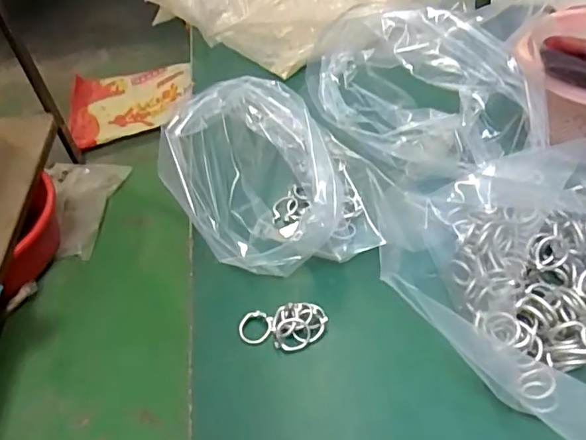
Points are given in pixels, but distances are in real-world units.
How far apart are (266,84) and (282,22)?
284 millimetres

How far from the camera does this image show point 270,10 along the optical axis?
63.2 centimetres

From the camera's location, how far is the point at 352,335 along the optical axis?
35.3 cm

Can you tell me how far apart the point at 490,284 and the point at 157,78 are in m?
1.665

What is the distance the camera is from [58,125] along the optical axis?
58.96 inches

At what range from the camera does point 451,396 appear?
1.037 feet

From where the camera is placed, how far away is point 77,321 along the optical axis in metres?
1.272

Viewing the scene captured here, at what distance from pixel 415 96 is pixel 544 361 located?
21.3cm

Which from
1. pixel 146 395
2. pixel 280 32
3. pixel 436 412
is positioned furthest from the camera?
pixel 146 395

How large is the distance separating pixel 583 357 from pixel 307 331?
168 millimetres

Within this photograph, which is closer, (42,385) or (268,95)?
(268,95)

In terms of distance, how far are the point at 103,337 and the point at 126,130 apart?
72.4 centimetres

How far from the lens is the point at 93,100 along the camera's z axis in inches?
72.53

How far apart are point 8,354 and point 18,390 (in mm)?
103

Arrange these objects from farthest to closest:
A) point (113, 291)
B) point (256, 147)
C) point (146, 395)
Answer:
point (113, 291)
point (146, 395)
point (256, 147)

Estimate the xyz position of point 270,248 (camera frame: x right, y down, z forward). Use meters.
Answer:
(-0.016, 0.020, 0.363)

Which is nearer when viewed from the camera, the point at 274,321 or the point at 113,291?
the point at 274,321

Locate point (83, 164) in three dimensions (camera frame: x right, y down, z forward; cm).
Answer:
(-65.6, -17.3, 161.8)

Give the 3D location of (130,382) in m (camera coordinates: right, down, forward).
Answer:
(-0.360, 0.360, 1.145)

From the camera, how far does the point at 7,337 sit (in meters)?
1.232

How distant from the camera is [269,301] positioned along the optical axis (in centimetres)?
36.7

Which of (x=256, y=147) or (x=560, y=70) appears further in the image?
(x=256, y=147)

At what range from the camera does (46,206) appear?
1.359 metres
